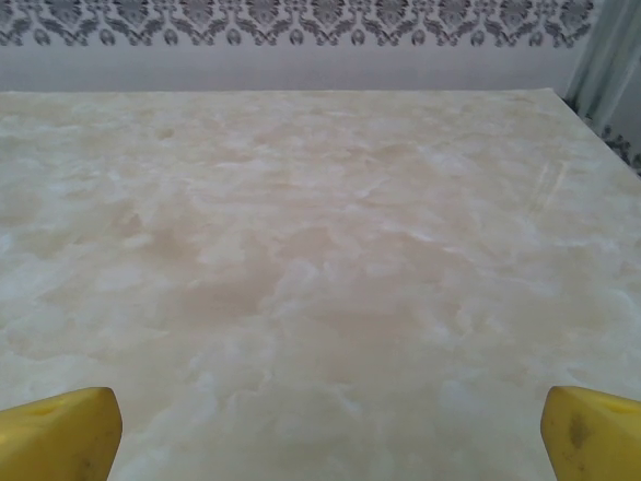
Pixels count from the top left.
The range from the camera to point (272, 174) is 0.319 m.
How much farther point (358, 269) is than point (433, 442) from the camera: 0.072 m.
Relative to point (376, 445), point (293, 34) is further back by 0.236 m.
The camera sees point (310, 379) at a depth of 0.199 m.
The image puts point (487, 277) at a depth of 0.247 m.
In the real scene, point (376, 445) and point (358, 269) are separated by 0.101 m, point to point.
